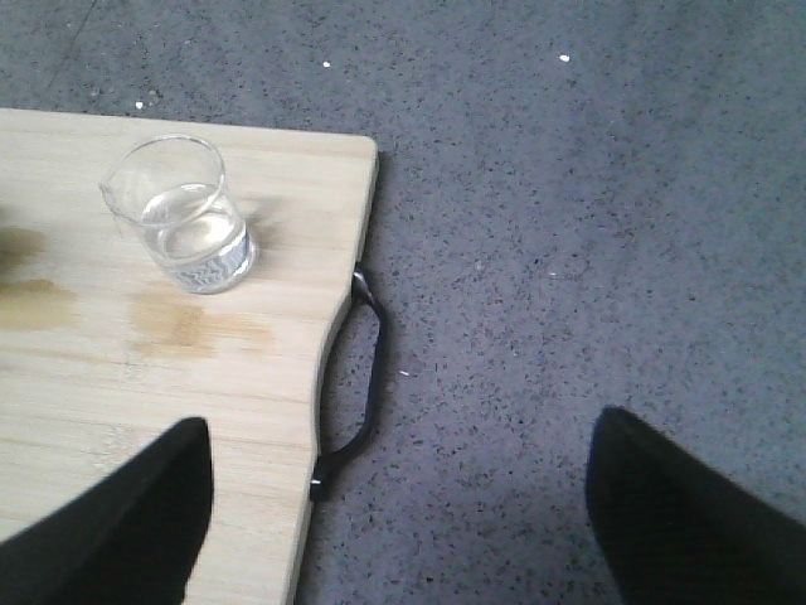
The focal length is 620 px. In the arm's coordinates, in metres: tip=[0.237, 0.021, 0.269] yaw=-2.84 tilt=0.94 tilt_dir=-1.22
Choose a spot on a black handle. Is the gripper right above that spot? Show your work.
Black handle: at (377, 378)
Spot straight below the gripper: (439, 581)
Gap right in the image: about -0.024 m
Gap up in the image: about 0.082 m
Image right, in the arm's axes = (cos(yaw), sin(yaw)) = (cos(-2.84), sin(-2.84)) = (-0.955, -0.297)
Image up, in the arm's axes = (-sin(yaw), cos(yaw)) = (0.297, -0.955)
Move = gap right * image right + gap up * image up = -0.024 * (-0.955, -0.297) + 0.082 * (0.297, -0.955) = (0.047, -0.071) m
Goal = tip + move = (0.237, 0.021) + (0.047, -0.071) = (0.284, -0.050) m
Distance to move = sqrt(0.047^2 + (-0.071)^2) = 0.085 m
Lined up (within 0.02 m)? 0.085 >= 0.02, so no
